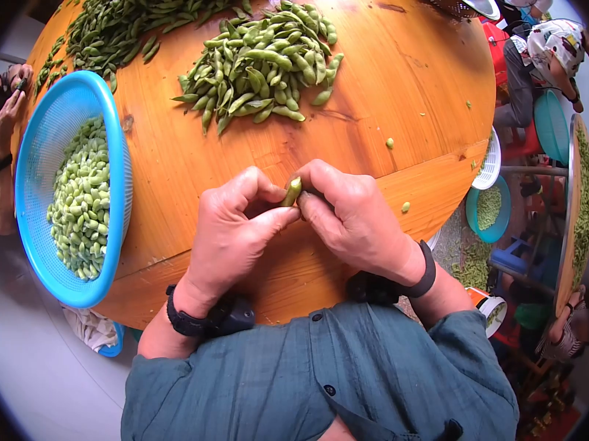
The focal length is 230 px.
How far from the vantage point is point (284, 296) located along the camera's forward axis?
0.274 m

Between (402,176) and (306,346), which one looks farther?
(402,176)

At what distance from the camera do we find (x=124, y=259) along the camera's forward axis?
251 millimetres

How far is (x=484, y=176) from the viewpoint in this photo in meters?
0.888

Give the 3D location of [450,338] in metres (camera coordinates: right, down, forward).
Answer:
(0.174, 0.133, 0.183)

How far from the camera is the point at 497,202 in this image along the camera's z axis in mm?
1041

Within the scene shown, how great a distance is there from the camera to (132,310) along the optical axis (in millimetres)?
263

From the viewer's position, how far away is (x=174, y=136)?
0.230 m

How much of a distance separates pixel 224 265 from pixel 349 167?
0.171 meters

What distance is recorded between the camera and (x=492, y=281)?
1.191 m

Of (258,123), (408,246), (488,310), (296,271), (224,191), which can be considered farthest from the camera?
(488,310)

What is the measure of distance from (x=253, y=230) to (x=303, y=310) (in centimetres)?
15.0

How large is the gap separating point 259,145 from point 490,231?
1657 millimetres

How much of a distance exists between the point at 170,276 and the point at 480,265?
1752 mm

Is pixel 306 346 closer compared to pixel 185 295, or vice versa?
pixel 185 295

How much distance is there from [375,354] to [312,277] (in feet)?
0.402

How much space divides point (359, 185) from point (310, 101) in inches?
5.01

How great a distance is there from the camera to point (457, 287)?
0.225m

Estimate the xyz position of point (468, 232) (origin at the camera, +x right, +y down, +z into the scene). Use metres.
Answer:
(1.117, 0.080, 1.139)

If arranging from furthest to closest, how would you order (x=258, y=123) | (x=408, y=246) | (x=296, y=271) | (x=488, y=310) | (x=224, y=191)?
(x=488, y=310) > (x=296, y=271) > (x=258, y=123) > (x=408, y=246) > (x=224, y=191)

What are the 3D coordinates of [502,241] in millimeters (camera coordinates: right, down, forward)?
(1600, 166, 1181)

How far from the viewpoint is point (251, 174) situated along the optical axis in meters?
0.180
